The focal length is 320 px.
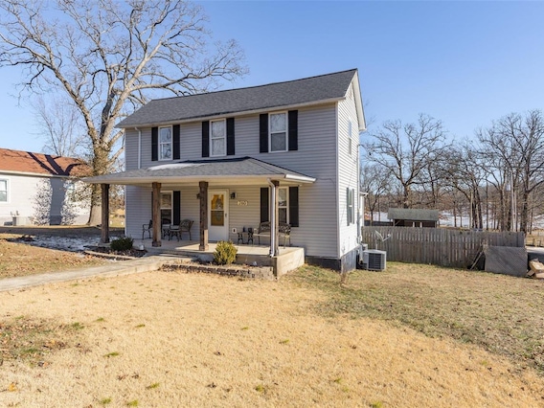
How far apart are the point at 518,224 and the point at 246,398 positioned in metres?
41.2

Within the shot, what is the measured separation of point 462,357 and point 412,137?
1240 inches

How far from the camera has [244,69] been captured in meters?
27.4

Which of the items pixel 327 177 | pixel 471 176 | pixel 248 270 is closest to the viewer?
pixel 248 270

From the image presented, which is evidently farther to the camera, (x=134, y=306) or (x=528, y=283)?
(x=528, y=283)

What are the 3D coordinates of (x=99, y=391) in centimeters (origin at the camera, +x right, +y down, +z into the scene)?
(-170, 184, 312)

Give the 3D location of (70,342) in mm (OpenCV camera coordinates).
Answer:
(-2651, 1818, 4180)

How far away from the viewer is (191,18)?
2603 cm

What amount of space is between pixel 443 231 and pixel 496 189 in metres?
24.4

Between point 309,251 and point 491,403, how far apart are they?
816 centimetres

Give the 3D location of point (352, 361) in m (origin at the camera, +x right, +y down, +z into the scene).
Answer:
(1.02, 1.99, 4.00)

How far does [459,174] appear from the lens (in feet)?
98.1

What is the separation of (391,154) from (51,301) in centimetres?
3199

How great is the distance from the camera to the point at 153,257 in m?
10.5

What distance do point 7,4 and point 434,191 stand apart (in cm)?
3734

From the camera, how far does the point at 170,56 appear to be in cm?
2694

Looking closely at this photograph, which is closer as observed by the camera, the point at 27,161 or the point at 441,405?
the point at 441,405

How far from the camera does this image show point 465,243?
13.2m

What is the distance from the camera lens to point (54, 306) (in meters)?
5.51

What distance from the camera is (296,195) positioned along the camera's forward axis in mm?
11432

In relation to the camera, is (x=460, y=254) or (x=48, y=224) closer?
(x=460, y=254)

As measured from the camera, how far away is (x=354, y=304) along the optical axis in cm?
679

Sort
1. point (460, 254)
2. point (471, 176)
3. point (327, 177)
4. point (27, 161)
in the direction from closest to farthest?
point (327, 177)
point (460, 254)
point (27, 161)
point (471, 176)
